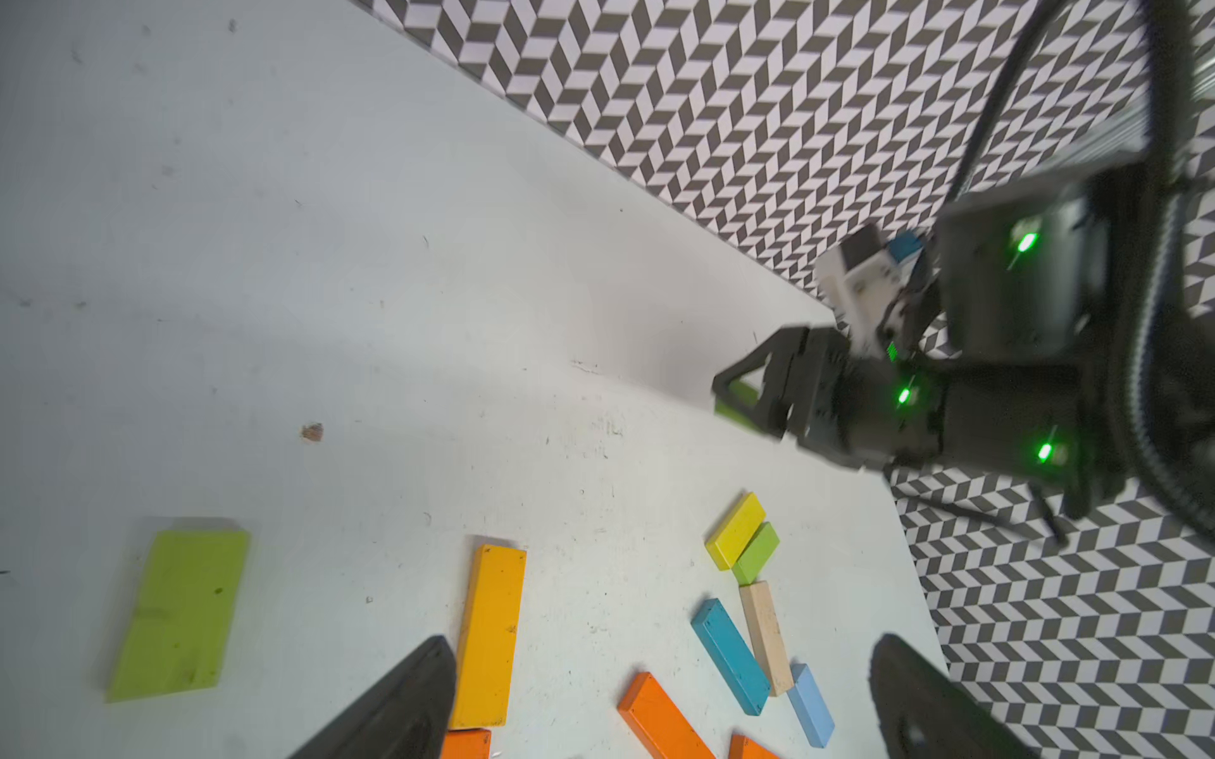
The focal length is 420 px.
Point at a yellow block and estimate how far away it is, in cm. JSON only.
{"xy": [495, 583], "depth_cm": 25.8}
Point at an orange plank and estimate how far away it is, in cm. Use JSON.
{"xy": [655, 720], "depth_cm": 29.5}
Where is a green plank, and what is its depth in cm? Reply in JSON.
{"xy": [171, 657], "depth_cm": 17.3}
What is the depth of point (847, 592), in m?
0.53
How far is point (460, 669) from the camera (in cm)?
23.5
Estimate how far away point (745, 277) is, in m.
0.67
